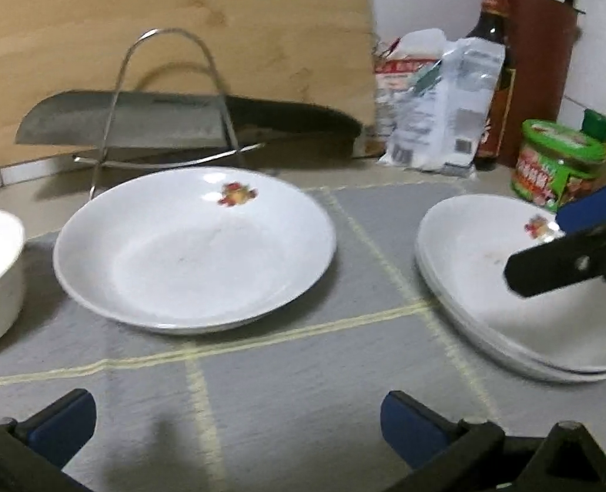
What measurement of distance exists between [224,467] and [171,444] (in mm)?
28

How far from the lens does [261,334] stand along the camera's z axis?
24.7 cm

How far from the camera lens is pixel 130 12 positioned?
12.14 inches

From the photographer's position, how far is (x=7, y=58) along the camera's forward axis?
0.907 feet

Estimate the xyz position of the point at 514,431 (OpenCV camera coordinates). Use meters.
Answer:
(0.118, 0.095, 0.202)

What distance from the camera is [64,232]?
260 mm

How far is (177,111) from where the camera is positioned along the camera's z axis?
1.105 feet

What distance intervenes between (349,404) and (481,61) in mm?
376

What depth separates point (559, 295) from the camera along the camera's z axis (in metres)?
0.302

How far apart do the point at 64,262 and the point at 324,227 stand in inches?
6.58

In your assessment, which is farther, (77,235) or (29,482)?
(77,235)

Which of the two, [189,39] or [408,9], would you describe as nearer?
[189,39]

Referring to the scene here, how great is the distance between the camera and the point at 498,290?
30.0cm

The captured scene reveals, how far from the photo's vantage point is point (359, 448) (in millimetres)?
190

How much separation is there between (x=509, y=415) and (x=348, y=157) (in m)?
0.329

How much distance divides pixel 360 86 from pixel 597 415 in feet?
1.123

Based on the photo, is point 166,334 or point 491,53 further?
point 491,53

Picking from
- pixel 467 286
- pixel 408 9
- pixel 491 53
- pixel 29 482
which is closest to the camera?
pixel 29 482

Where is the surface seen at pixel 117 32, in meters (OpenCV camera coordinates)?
(-0.145, -0.182, 0.309)

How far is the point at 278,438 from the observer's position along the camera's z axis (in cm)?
19.1

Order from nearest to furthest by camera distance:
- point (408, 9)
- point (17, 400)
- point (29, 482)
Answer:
point (29, 482) → point (17, 400) → point (408, 9)

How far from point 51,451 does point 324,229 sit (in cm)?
22.2

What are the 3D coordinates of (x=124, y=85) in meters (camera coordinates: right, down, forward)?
(-0.142, -0.136, 0.323)
